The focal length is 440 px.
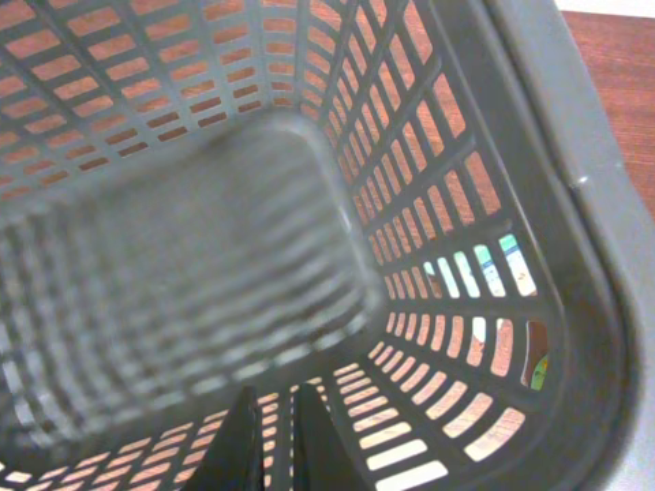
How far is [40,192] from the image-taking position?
373mm

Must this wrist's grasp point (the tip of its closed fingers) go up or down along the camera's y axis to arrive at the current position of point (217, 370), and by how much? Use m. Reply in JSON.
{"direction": "down", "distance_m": 0.072}

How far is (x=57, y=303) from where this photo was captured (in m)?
0.37

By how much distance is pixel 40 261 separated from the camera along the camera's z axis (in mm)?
370

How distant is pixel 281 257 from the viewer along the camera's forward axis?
15.10 inches

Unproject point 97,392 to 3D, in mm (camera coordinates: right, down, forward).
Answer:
(-197, 126, 360)

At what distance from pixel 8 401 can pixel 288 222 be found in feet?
0.94

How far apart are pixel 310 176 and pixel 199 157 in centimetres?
10.1

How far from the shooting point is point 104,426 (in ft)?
1.17

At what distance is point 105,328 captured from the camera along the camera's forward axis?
367 mm

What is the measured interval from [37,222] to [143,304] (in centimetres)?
12.5

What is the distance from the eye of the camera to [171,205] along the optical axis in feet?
1.25

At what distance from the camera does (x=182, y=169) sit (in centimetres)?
38.6

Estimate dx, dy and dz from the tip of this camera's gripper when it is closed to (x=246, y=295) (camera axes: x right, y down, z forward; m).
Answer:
(-0.060, 0.008, 0.284)

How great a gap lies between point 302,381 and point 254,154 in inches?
7.91

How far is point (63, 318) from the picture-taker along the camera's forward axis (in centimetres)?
36.5

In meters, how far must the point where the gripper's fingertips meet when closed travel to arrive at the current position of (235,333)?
0.29

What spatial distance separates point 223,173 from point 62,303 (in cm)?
18.3

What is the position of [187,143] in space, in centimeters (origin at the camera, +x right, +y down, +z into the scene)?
(-12.6, -9.2, 38.8)

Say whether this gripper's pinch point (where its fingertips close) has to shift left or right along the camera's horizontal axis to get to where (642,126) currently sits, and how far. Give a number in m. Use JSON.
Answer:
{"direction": "right", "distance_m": 0.305}

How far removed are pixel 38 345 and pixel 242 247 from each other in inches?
7.81

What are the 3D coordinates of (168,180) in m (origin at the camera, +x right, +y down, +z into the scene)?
(-0.143, -0.058, 0.385)
